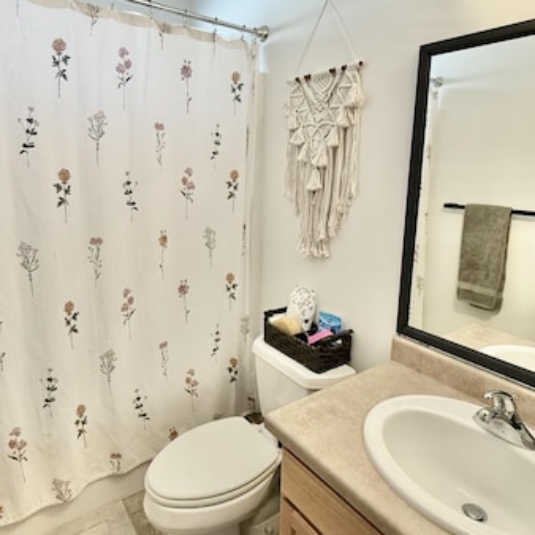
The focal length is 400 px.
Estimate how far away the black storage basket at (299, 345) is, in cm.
145.0
